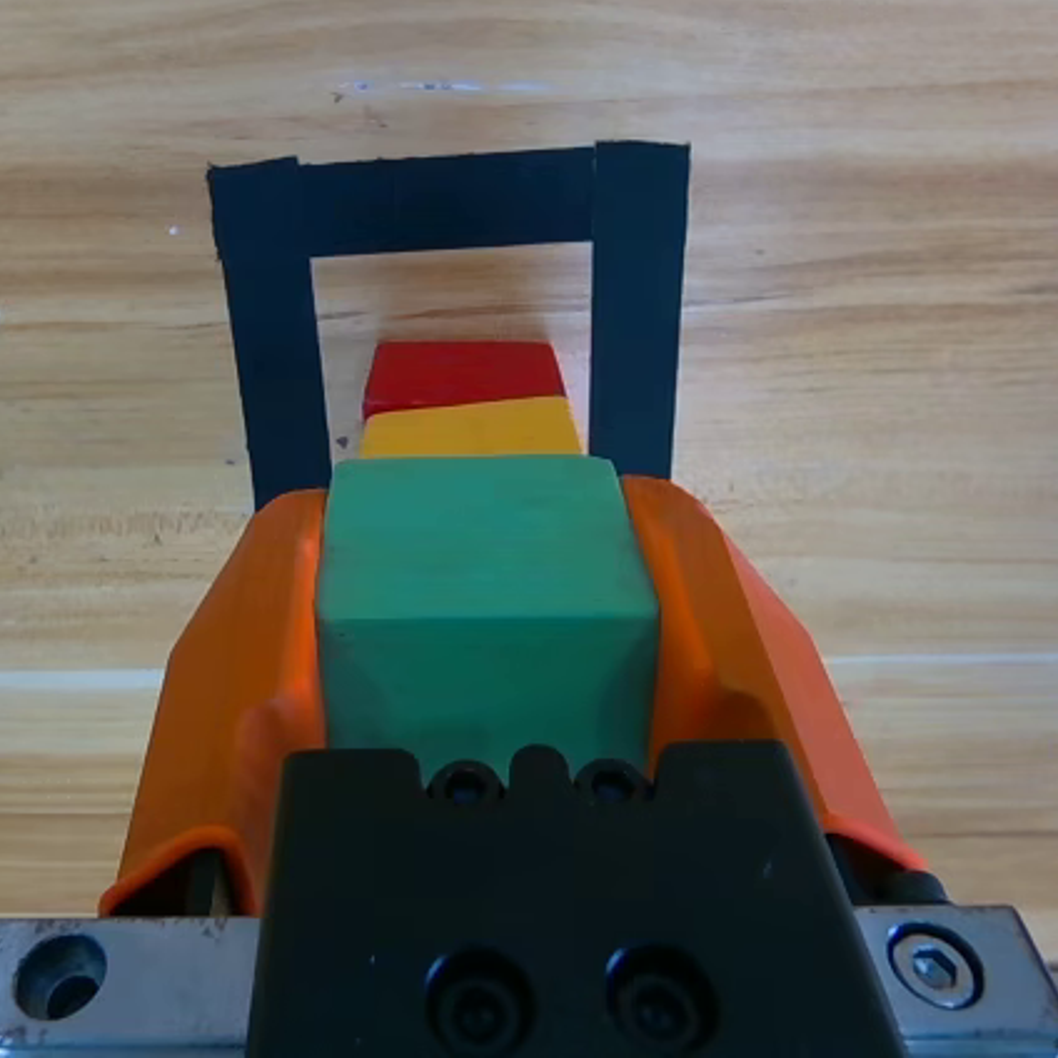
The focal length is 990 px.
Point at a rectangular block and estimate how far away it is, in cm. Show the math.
Pixel: (482, 597)
Edge pixels: (317, 621), (656, 611)
Apparent size = √((656 - 317)² + (621 - 611)²) = 339 px
Real size ≈ 3.9 cm
Distance from the camera = focal length · real size / apparent size = 990 · 3.9 / 339 = 11.4 cm
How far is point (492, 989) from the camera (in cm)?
6.5
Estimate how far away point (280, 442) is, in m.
0.237
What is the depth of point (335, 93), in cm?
20.4
